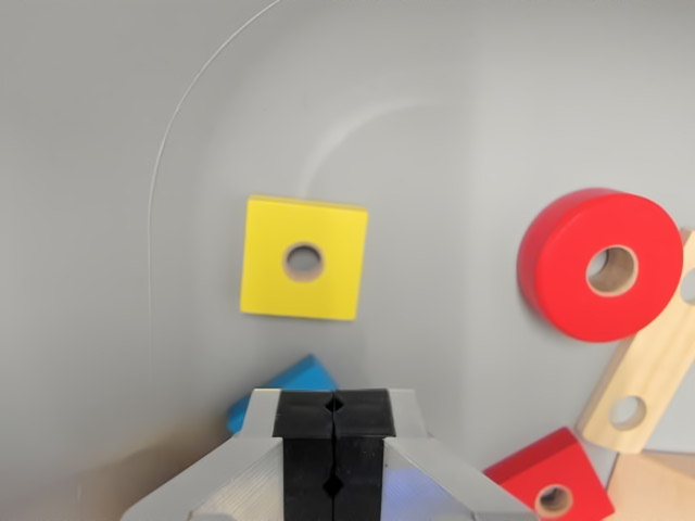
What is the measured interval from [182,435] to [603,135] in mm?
165

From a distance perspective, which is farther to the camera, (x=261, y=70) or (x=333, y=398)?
(x=261, y=70)

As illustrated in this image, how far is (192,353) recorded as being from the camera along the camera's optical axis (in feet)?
0.573

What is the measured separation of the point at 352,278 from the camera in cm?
16.7

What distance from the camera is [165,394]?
0.580 feet

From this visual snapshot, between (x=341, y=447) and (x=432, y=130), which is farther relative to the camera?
(x=432, y=130)

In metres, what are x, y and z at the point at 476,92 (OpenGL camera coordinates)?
(0.036, 0.051, -0.165)

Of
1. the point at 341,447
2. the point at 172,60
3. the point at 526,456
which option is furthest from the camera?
the point at 526,456

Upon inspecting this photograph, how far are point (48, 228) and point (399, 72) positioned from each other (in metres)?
0.112

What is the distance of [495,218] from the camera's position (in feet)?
0.575

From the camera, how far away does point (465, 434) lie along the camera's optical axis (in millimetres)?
194

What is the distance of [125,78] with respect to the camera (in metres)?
0.153

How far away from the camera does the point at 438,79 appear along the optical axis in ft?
0.534

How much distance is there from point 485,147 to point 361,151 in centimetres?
3.9

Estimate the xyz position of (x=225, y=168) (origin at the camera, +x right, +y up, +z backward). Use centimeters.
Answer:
(-3.8, 2.7, -16.2)

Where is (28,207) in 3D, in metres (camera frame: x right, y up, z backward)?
(-0.093, 0.016, -0.159)

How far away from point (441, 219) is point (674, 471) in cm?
12.3

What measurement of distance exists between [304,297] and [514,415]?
8.8 centimetres

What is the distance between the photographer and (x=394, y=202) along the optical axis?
0.171 m

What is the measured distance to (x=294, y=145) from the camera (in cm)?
16.3

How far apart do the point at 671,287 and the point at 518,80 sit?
7.9cm

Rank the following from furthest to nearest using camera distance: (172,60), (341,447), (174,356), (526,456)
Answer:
(526,456) → (174,356) → (172,60) → (341,447)

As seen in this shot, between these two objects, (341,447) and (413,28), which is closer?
(341,447)
